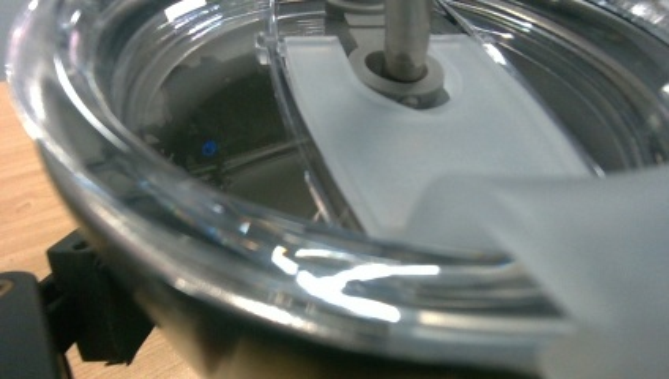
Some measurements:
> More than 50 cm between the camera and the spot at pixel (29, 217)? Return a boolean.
false
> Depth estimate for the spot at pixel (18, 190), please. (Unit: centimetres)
24.7
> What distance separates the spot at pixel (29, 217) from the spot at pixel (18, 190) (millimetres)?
32
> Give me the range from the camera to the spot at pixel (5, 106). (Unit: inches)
12.4
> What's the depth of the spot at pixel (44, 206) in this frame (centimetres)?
23.8
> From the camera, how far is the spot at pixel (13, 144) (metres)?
0.281
